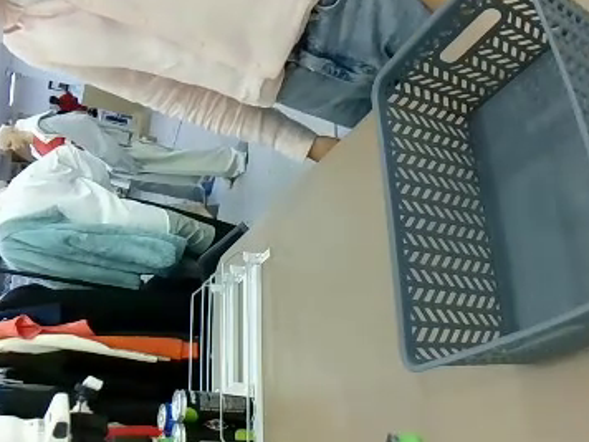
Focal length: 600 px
**Question:** What's the distance to the spot at pixel x=252, y=431 from the camera position?
**Answer:** 101.6 centimetres.

**Question:** Tell me how far into the scene the spot at pixel x=371, y=363 sits, measured from the camera.
**Answer:** 75.1 centimetres.

**Question:** what is distance between the spot at pixel x=252, y=431 and the spot at pixel x=326, y=37
**Answer:** 67.2 centimetres.

**Question:** Checking: how far is the spot at pixel x=14, y=214 from my camera right now?
**Answer:** 175.5 centimetres.

**Question:** How far does the spot at pixel x=138, y=259 sit from the spot at pixel x=14, y=214?
**Answer:** 43.2 centimetres.

**Question:** Report the depth difference of the spot at pixel x=138, y=259 with respect to the spot at pixel x=326, y=37.
**Answer:** 106.7 centimetres.

**Question:** Need the farther of the spot at pixel x=247, y=273 and the spot at pixel x=416, y=98 from the camera.
**Answer:** The spot at pixel x=247, y=273.

